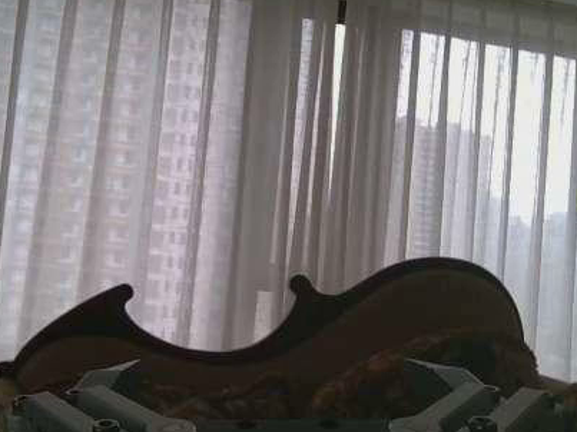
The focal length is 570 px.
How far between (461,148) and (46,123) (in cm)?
177.2

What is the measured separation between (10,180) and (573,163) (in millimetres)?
2462

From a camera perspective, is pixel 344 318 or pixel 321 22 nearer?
pixel 344 318

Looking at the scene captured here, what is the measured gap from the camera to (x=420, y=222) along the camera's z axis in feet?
8.254

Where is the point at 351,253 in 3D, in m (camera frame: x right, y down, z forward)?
(0.261, 0.161, 2.413)

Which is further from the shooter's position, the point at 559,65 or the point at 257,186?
the point at 559,65

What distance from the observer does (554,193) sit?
8.782 ft

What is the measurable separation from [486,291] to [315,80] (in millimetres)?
1135

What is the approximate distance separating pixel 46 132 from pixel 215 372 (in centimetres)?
119.6

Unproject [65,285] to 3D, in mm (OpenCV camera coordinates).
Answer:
(-865, 267, 2106)

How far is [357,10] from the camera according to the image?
252.4 centimetres

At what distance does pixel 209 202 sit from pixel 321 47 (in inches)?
32.64

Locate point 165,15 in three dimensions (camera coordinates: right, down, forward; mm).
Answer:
(-505, -819, 2290)

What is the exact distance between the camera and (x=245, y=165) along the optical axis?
232.6 cm

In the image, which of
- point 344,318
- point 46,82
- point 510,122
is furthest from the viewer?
point 510,122

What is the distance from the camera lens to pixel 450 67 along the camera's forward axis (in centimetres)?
261.6

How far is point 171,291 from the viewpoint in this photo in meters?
2.205

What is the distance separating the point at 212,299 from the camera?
2245 millimetres

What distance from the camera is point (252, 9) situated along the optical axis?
7.814ft

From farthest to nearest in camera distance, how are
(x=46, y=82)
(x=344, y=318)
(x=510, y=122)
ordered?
1. (x=510, y=122)
2. (x=46, y=82)
3. (x=344, y=318)

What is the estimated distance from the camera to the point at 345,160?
2.446 metres

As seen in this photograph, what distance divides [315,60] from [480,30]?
80.4 centimetres

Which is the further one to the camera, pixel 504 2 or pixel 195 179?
pixel 504 2
